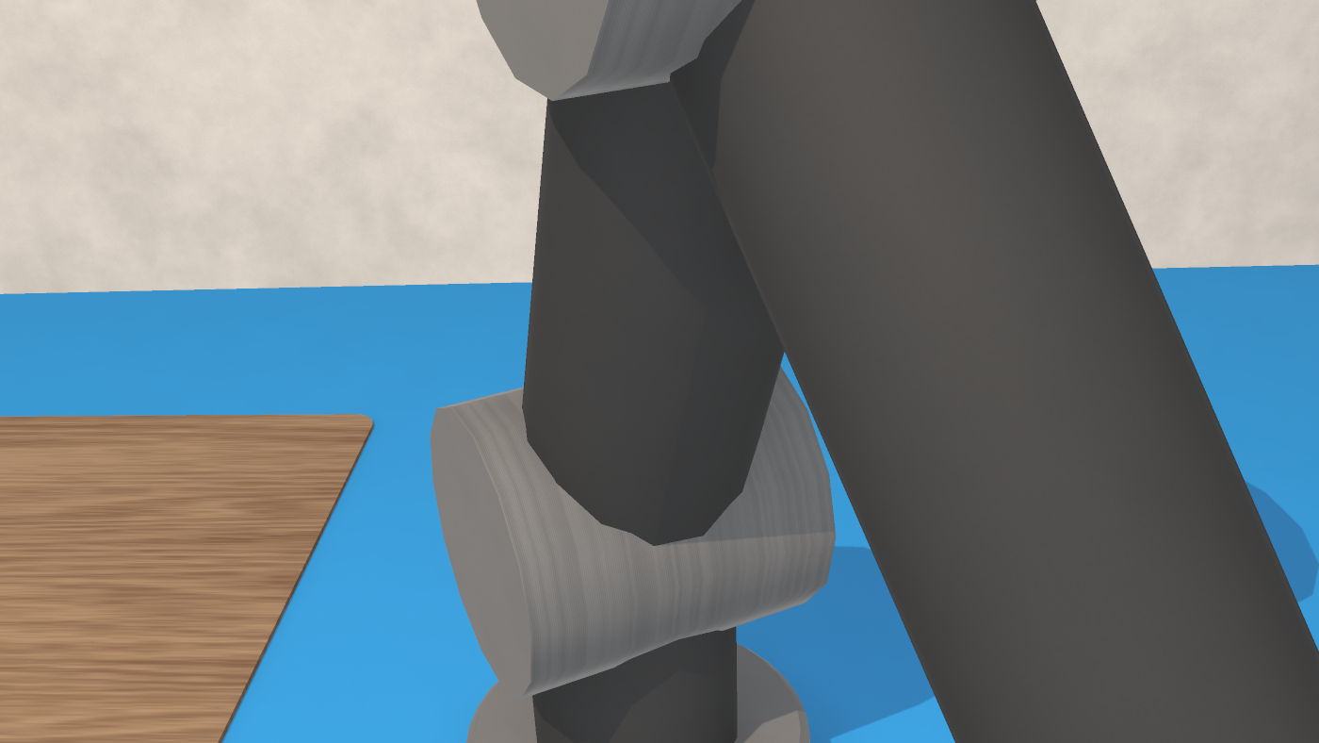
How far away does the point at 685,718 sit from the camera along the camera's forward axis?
0.500 m

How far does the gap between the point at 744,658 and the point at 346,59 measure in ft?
2.269

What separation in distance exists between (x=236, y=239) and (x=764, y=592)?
0.814 metres

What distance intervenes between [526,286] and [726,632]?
583 millimetres

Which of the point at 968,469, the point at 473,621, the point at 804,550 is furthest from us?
the point at 473,621

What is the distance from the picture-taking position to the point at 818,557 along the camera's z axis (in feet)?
1.575

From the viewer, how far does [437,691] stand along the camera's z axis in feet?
2.048

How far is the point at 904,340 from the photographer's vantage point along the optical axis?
0.273m

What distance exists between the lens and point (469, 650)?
2.134ft

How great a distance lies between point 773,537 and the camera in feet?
1.530

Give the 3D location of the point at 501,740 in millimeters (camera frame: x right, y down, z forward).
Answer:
(-65, 152, 544)

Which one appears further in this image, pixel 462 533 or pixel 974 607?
pixel 462 533

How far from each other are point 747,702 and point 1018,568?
0.307 metres

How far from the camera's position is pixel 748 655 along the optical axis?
1.922 ft

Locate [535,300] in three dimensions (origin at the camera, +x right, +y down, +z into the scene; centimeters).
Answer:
(-3.8, -2.2, 41.0)

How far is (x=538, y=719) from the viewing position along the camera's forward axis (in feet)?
1.736

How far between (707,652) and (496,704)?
0.382 ft

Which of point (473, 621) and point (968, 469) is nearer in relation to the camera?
point (968, 469)

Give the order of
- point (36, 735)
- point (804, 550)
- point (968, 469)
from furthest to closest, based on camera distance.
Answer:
1. point (36, 735)
2. point (804, 550)
3. point (968, 469)

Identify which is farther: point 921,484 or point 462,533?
point 462,533

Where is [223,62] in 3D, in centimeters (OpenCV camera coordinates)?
(-35.7, -25.3, 108.4)

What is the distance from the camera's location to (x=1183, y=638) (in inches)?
10.54

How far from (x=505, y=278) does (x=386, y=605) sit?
1.717ft
